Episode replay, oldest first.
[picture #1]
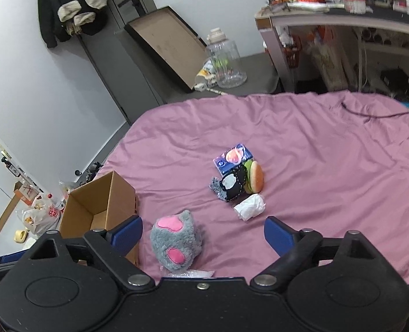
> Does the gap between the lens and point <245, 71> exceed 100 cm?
no
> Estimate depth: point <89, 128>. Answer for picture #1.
152.1 cm or so.
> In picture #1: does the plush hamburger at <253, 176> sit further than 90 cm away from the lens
no
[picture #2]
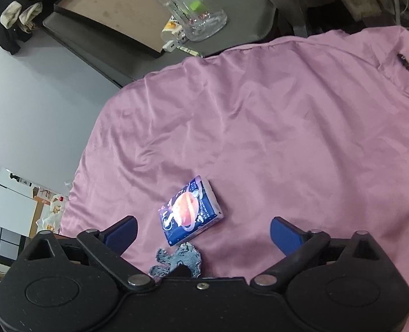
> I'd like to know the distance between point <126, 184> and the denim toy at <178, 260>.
Around 19.0 cm, point to point.
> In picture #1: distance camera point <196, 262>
That's 32.0 cm.
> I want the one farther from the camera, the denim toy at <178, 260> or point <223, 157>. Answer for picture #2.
Probably point <223, 157>.
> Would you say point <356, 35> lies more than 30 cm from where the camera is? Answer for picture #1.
yes
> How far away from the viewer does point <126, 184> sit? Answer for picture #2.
Maybe 35.2 cm.
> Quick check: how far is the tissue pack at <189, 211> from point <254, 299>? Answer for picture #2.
Just about 17.6 cm.
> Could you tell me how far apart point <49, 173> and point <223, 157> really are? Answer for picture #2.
It comes to 143.9 cm.
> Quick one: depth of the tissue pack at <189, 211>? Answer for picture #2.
The tissue pack at <189, 211> sits about 22.2 cm away.
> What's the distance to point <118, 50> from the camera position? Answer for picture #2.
About 57.0 cm from the camera.
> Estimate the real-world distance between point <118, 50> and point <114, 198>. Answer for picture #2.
~48.1 cm
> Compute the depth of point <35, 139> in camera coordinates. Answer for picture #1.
About 113.0 cm.
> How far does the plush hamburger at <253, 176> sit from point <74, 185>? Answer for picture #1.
approx 134.9 cm
